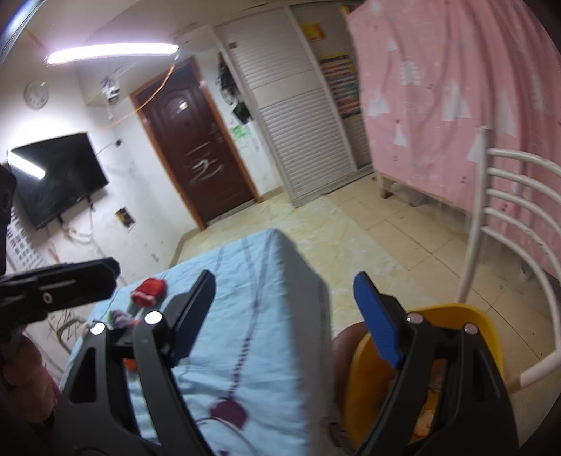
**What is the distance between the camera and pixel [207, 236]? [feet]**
8.1

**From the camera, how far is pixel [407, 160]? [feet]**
3.9

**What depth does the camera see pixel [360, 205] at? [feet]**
5.8

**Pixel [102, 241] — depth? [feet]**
3.9

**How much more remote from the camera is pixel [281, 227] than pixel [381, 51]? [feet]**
3.4

